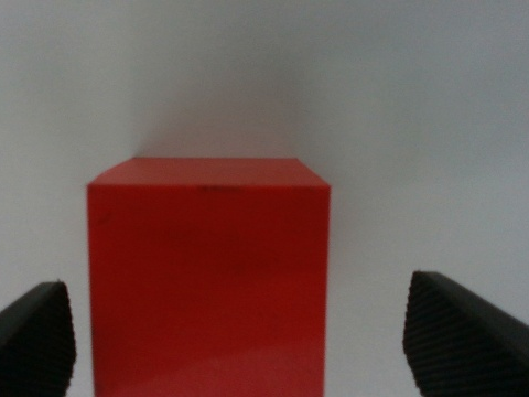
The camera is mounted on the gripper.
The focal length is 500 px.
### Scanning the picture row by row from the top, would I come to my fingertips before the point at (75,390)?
yes

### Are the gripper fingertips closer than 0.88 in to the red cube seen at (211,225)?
no

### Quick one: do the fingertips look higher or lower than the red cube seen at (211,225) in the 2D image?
lower

